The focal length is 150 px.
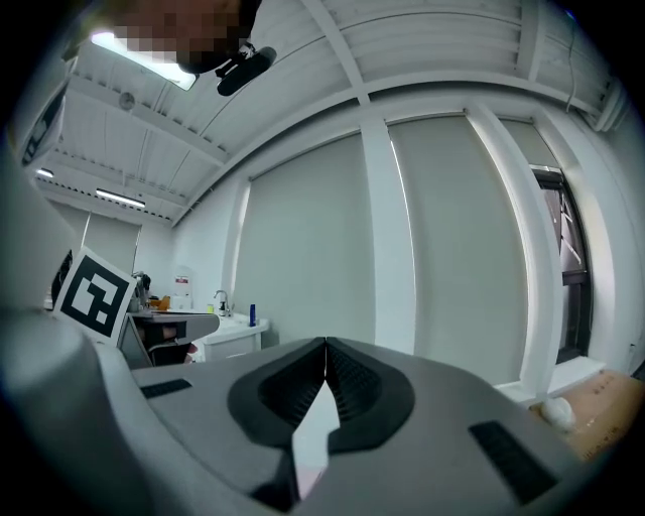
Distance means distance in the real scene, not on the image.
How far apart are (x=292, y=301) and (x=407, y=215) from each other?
1.029m

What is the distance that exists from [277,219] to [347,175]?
78.0 centimetres

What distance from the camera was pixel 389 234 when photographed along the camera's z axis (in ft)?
2.716

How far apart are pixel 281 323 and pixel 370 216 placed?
1.104m

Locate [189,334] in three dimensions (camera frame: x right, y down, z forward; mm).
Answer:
(-152, 81, 130)

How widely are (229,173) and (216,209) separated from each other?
2.051 ft

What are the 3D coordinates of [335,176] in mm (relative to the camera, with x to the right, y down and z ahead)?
(93, -751, 1240)

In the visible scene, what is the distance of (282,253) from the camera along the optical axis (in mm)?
1351

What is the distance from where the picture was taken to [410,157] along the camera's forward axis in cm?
95.4

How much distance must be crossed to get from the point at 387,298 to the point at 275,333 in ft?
3.243

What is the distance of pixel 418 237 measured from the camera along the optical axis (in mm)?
870

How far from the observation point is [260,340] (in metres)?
1.086

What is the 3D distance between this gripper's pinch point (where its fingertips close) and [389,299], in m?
0.762

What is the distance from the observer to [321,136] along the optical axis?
131.9 centimetres

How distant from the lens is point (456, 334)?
2.218ft

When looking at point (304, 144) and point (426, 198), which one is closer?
point (426, 198)

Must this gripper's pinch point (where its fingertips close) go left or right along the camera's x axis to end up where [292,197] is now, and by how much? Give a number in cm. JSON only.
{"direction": "left", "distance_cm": 30.7}

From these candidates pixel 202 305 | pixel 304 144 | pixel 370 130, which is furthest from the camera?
pixel 202 305

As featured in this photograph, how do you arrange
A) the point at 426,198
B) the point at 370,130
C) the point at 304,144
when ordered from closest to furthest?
the point at 426,198 → the point at 370,130 → the point at 304,144

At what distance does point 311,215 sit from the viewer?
1.274m

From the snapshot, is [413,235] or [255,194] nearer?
[413,235]

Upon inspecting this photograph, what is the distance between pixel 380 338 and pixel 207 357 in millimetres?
1006

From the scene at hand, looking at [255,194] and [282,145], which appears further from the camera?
[255,194]

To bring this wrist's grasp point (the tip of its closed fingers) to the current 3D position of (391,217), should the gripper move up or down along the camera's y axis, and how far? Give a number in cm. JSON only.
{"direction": "up", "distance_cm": 31.8}

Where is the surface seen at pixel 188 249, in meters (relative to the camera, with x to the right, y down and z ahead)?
(-2.598, -0.249, 2.371)

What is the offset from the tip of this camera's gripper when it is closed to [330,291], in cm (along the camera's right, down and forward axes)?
(4.7, 15.7, 97.1)

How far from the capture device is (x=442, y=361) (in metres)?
0.676
